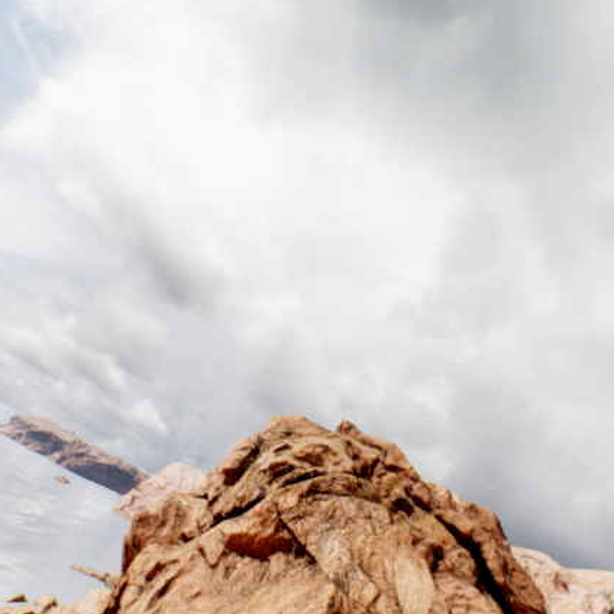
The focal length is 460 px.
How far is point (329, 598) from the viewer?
2649 centimetres

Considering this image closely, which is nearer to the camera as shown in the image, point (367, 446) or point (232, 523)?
point (232, 523)

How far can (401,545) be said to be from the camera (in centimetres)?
3157

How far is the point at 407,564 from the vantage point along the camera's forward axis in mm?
30363

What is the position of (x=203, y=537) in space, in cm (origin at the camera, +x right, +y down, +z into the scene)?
(-727, 1675, 3098)

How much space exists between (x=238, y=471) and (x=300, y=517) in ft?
23.0

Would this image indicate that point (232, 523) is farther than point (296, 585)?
Yes

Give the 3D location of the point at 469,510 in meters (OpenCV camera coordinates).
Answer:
(16.92, 21.79, 45.91)

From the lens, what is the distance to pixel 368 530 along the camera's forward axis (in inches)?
1240

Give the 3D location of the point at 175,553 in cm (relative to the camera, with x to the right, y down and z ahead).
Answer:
(-896, 1738, 3001)

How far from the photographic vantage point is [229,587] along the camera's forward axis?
28.6 metres

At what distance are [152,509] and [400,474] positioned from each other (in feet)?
88.1

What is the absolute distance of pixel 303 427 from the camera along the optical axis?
41207 mm

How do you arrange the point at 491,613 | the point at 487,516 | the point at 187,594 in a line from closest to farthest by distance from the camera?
1. the point at 187,594
2. the point at 491,613
3. the point at 487,516

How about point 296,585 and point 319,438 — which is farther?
point 319,438

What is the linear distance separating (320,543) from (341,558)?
1698 millimetres

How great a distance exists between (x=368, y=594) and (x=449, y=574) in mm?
9204

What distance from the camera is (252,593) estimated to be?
2826 centimetres

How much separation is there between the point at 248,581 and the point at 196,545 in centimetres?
443

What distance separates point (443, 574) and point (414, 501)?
6.28 metres

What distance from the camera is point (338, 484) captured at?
34602mm

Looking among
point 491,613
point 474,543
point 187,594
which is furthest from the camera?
point 474,543

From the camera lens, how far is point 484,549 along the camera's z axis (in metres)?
36.6
